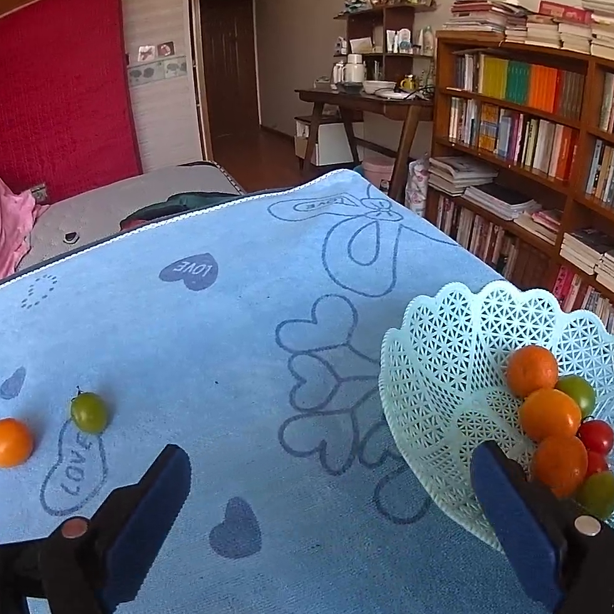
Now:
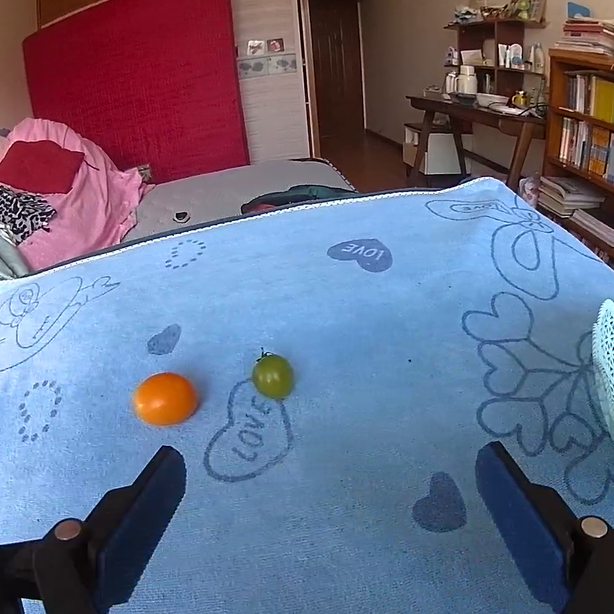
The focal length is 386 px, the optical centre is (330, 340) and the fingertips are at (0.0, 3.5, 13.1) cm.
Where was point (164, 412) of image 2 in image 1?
[8, 455]
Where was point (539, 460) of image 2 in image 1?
[345, 478]
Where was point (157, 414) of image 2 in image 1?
[2, 457]
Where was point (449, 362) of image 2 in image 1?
[255, 379]
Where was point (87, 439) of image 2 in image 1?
out of view
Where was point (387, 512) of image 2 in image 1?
[184, 540]
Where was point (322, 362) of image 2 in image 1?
[138, 393]
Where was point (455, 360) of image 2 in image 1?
[262, 376]
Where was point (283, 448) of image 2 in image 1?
[100, 481]
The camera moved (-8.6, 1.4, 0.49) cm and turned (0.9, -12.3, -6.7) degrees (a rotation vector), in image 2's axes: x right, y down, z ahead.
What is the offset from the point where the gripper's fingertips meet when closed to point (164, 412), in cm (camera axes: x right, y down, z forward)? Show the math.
Same point in image 1: (8, 455)
Lens distortion: too large to triangulate
Estimated depth: about 23.3 cm
Right of the camera: about -10.8 cm
Down from the camera: about 4.7 cm
From the fingertips = (right, down, depth) - fingertips = (-10.8, 4.7, 23.3) - (0.0, 3.5, 13.1) = (-10.8, 1.2, 10.2) cm
Would the fingertips close on that exact spot? no
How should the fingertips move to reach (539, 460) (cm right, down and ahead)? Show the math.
Same point in image 1: (345, 478)
Lens distortion: too large to triangulate
Estimated depth: about 20.9 cm
Right of the camera: about 13.2 cm
Down from the camera: about 7.5 cm
From the fingertips = (right, down, depth) - fingertips = (13.2, 7.5, 20.9) - (0.0, 3.5, 13.1) = (13.2, 4.0, 7.8) cm
Would the fingertips close on that exact spot? no
